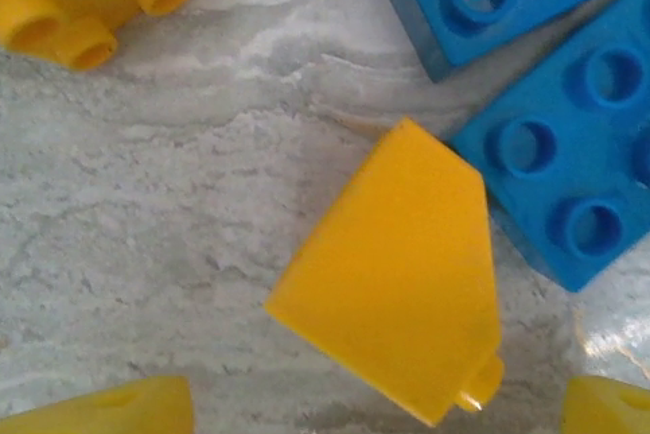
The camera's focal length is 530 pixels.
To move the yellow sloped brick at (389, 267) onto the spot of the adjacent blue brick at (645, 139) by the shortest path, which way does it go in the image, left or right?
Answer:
right
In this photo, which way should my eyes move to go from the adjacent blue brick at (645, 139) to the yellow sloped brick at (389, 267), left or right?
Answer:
left
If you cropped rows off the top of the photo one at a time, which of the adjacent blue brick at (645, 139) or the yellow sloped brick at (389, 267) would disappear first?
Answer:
the adjacent blue brick
